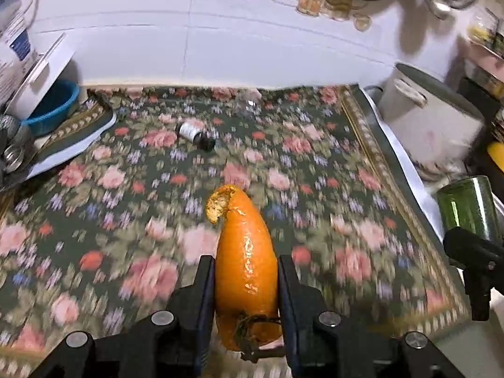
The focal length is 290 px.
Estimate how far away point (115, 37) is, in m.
0.436
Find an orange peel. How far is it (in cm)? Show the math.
Position in the image: (245, 265)
Opposite edges: (215, 272), (276, 265)
Apparent size = √((276 − 215)² + (272 − 265)²) = 61 px
Physical size ≈ 2.3 cm
Distance from the camera = focal length × physical size / apparent size = 290 × 2.3 / 61 = 10.9 cm
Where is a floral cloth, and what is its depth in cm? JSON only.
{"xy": [340, 154], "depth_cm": 53.4}
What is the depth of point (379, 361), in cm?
5.9
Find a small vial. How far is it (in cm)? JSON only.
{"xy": [196, 135], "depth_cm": 45.3}
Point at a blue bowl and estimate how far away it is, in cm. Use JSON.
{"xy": [58, 109], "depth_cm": 38.5}
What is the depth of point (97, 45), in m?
0.435
